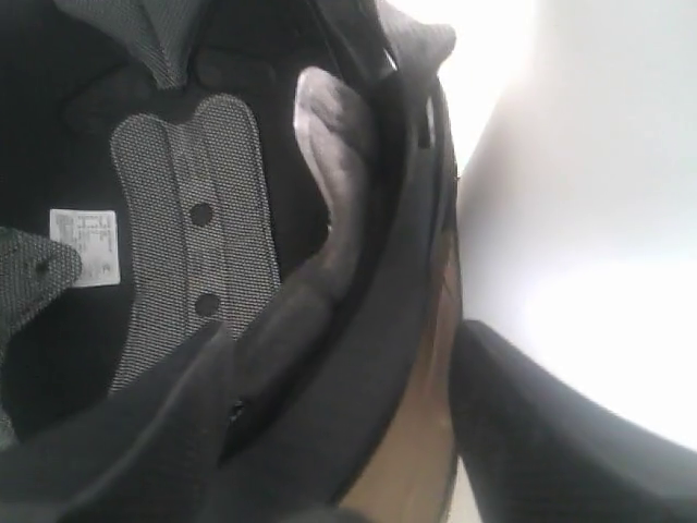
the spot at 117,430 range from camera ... 7cm
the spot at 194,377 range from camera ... 9cm
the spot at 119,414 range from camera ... 7cm
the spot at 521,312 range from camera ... 25cm
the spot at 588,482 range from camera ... 6cm
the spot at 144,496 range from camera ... 7cm
